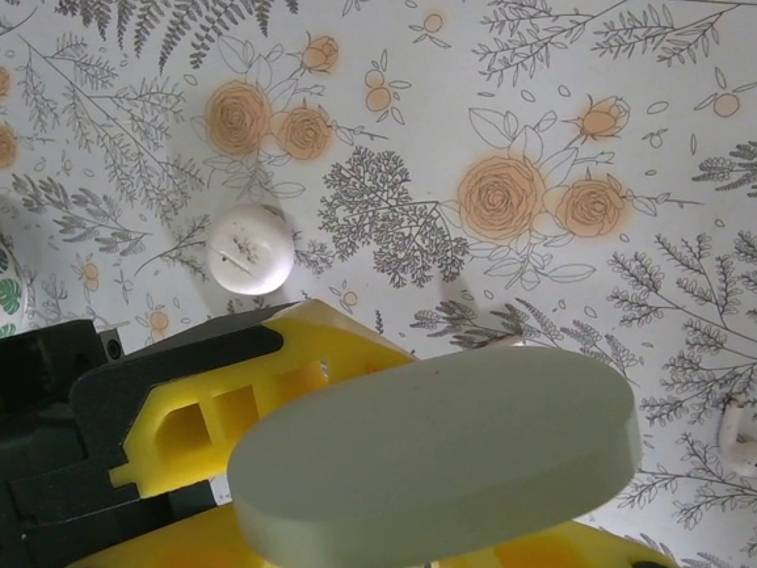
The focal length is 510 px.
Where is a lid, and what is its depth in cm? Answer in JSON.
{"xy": [423, 462], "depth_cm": 6.1}
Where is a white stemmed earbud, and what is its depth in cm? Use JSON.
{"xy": [747, 455], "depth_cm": 22.3}
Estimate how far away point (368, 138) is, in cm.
26.1
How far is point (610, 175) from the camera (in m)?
0.230
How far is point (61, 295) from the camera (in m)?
0.337
